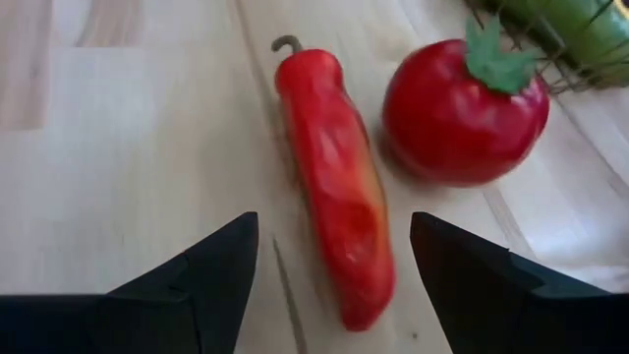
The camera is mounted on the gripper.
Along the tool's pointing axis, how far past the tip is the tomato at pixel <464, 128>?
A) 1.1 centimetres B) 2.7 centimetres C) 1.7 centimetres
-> B)
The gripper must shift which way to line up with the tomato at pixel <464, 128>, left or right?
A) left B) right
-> B)
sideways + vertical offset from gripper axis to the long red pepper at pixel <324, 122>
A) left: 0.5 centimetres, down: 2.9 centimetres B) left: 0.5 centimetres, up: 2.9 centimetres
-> B)
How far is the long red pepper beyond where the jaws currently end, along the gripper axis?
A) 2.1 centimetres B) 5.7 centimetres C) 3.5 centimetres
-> C)
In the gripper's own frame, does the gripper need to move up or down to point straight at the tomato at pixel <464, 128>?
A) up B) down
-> A)
